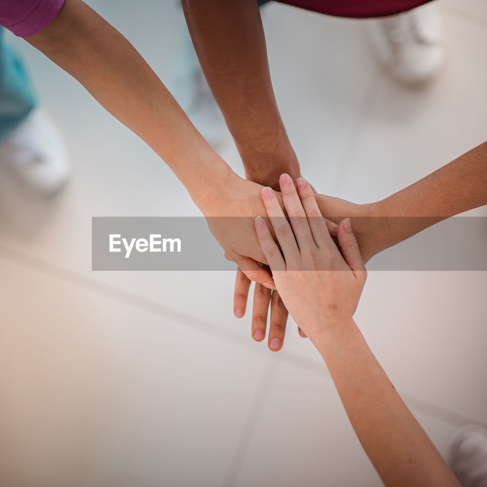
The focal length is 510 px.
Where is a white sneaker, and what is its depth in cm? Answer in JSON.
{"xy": [37, 155], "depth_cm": 117.6}
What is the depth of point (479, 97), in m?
1.25
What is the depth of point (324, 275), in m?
0.84
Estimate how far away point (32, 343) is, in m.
1.18
